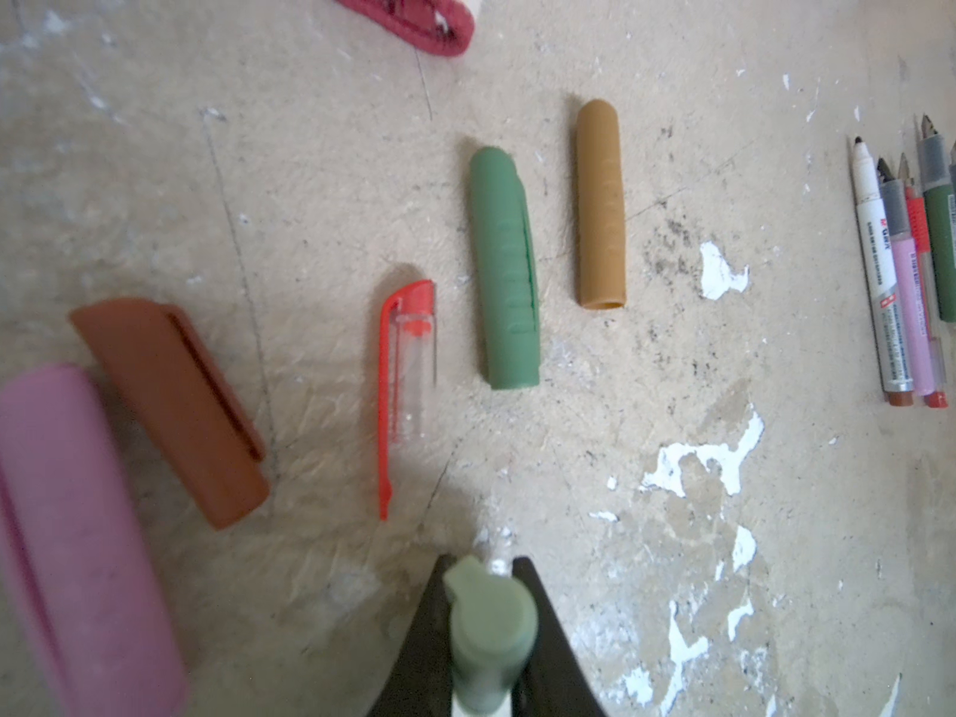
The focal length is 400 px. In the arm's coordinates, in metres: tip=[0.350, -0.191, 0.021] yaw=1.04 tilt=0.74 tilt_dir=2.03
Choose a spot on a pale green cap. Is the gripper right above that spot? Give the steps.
Pale green cap: at (492, 628)
Spot straight below the gripper: (471, 572)
Gap right in the image: about -0.012 m, after correcting for the viewing angle (in raw pixels, the point is right of the landing spot)
Gap up in the image: about 0.005 m, after correcting for the viewing angle (in raw pixels, the point is below the landing spot)
Image right, in the arm's axes = (cos(yaw), sin(yaw)) = (cos(1.04), sin(1.04)) = (0.506, 0.862)
Image up, in the arm's axes = (-sin(yaw), cos(yaw)) = (-0.862, 0.506)
Move = gap right * image right + gap up * image up = -0.012 * (0.506, 0.862) + 0.005 * (-0.862, 0.506) = (-0.010, -0.008) m
New position = tip + move = (0.350, -0.191) + (-0.010, -0.008) = (0.340, -0.199) m
Length of the move = sqrt((-0.010)^2 + (-0.008)^2) = 0.013 m
Lined up (within 0.02 m)? 0.013 < 0.02, so yes
